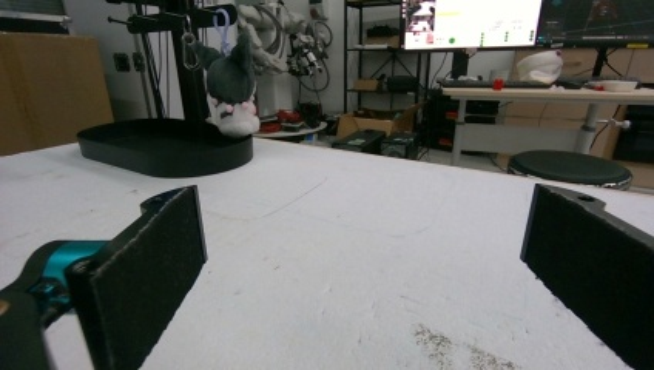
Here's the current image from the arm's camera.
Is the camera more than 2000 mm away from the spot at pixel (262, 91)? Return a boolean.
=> True
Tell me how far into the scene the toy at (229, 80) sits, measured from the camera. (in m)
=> Roughly 0.445 m.
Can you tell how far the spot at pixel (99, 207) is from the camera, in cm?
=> Its depth is about 32.2 cm.
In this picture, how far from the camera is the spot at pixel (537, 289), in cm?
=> 20.3 cm from the camera.
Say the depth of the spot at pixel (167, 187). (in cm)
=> It's 36.8 cm away.
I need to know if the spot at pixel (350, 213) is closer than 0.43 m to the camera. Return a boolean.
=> True
